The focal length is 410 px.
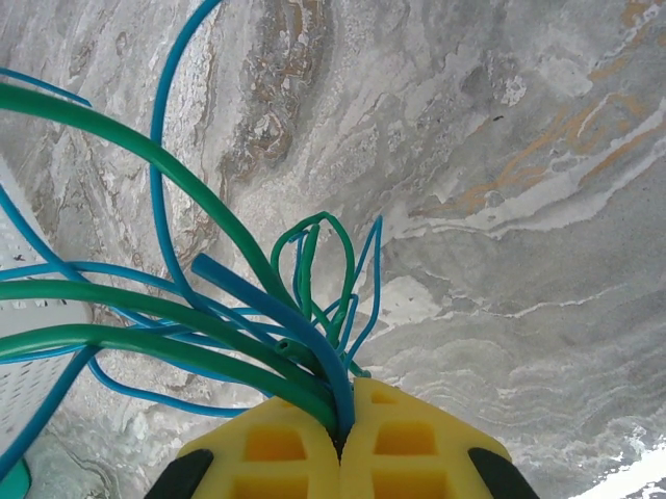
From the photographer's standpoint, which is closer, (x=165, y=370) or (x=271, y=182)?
(x=271, y=182)

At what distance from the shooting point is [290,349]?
0.07m

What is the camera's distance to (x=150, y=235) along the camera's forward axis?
25.7 centimetres

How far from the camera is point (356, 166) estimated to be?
170mm

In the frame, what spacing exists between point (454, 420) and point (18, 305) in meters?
0.29

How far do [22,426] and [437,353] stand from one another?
0.36 m

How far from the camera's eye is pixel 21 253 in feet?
0.95

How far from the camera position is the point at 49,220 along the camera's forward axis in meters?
0.33

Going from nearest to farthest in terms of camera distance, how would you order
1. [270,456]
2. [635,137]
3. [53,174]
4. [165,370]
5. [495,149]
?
1. [270,456]
2. [635,137]
3. [495,149]
4. [165,370]
5. [53,174]

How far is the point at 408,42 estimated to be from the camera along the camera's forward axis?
0.496 feet

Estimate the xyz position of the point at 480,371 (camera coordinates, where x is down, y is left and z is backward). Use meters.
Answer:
(0.045, -0.054, -0.151)

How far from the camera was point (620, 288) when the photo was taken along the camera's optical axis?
0.12 metres

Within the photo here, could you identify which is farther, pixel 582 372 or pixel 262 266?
pixel 582 372

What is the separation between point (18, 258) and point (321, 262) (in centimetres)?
23.8

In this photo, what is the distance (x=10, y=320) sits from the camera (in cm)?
25.1

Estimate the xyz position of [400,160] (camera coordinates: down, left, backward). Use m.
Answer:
(-0.035, -0.026, -0.159)

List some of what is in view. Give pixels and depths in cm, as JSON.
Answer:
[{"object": "marble table", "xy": [520, 156], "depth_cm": 13.5}]

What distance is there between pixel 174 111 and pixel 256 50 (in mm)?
68
